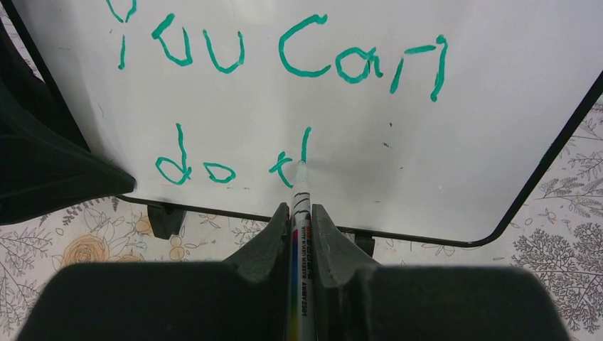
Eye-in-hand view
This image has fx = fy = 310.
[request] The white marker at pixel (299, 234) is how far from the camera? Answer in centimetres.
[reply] Roughly 12.6 cm from the viewpoint.
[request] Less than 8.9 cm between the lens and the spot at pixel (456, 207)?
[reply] No.
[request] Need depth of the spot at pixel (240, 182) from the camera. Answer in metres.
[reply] It's about 0.221 m away.
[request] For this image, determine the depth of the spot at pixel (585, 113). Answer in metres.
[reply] It's about 0.156 m away.
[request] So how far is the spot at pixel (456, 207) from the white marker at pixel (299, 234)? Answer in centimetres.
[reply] 13.3 cm or so.
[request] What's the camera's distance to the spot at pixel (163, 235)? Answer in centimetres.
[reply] Approximately 24.2 cm.
